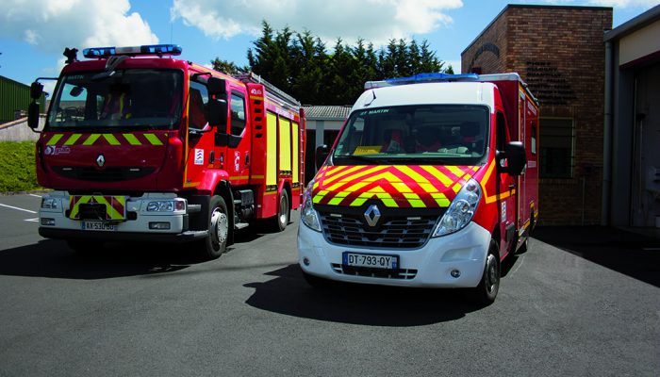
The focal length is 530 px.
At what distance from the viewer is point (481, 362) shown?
3900mm

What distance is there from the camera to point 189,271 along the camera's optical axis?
7055 mm

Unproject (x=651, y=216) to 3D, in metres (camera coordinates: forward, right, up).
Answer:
(13.42, 8.17, -0.71)

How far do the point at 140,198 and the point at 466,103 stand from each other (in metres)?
4.32

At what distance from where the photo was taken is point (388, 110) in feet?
21.0

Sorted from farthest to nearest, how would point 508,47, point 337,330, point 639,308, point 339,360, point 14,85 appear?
point 14,85 > point 508,47 > point 639,308 > point 337,330 > point 339,360

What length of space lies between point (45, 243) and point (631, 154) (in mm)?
13465

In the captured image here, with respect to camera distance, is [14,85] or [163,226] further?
[14,85]

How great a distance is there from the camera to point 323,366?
379 cm

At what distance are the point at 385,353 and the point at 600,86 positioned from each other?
1241 cm

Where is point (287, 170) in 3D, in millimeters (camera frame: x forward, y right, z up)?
(11906, -965, 414)

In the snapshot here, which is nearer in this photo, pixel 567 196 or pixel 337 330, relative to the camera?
pixel 337 330

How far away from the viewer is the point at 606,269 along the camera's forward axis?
7.85 meters

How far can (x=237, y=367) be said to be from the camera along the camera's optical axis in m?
3.75

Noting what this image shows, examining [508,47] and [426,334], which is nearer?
[426,334]

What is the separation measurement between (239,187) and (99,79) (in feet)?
9.76

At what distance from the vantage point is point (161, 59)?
23.7ft

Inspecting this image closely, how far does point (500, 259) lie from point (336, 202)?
1.97 m

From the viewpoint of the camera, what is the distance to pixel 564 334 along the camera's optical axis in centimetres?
462

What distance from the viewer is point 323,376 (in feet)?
11.8

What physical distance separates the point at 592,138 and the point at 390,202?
10.9 metres

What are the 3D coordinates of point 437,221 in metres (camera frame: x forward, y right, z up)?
(4.93, 1.00, -0.30)

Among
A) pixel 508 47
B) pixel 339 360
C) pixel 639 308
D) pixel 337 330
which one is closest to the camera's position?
pixel 339 360
